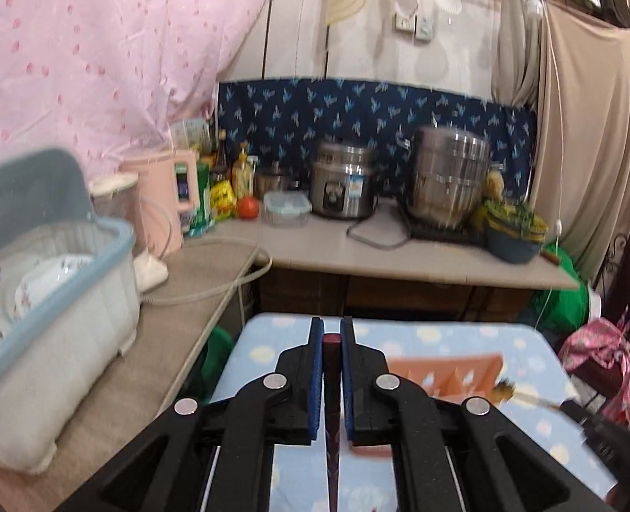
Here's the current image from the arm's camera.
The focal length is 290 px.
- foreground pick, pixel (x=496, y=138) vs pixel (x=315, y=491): pixel (x=315, y=491)
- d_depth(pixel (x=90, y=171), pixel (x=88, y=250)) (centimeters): 10.8
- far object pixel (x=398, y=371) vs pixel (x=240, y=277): pixel (x=240, y=277)
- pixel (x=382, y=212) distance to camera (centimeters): 112.2
